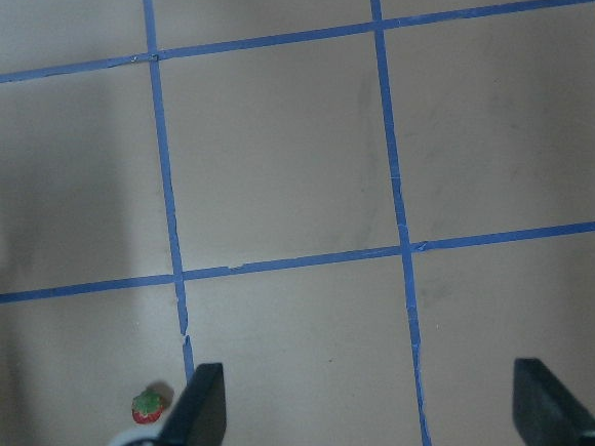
Judging by the wrist camera, the tool tip reaches alignment with the strawberry by moving down.
For alignment with the strawberry, the direction of travel is left.
The axial distance from the jaws to the strawberry is 30.5 cm.
